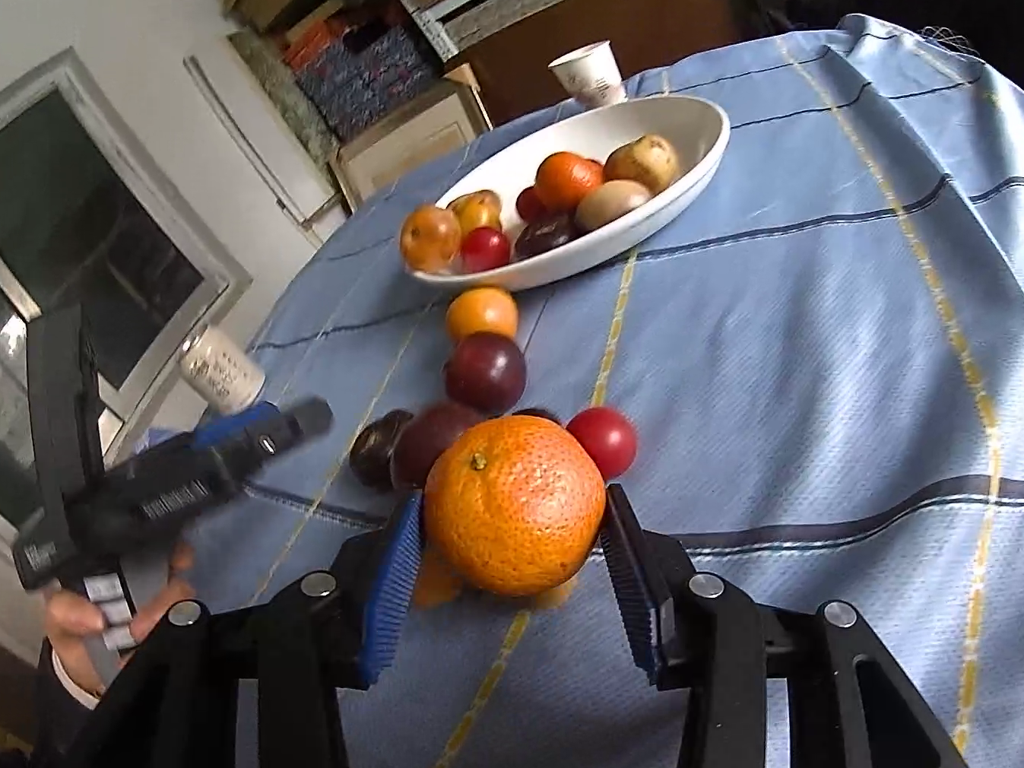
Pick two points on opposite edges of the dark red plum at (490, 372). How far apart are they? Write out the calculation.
Actual span ≈ 3.7 cm
Edges: (450, 356), (525, 386)
Span in the image = √((525 - 450)² + (386 - 356)²) = 81 px
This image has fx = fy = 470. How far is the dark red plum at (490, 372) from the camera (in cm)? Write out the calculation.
Depth = focal length · actual span / span in the image = 470 · 3.7 / 81 = 21.5 cm
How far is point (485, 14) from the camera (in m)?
1.098
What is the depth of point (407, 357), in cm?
31.1
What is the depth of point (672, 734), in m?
0.094
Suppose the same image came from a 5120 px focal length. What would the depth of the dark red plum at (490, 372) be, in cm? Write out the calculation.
Depth = focal length · actual span / span in the image = 5120 · 3.7 / 81 = 233.9 cm
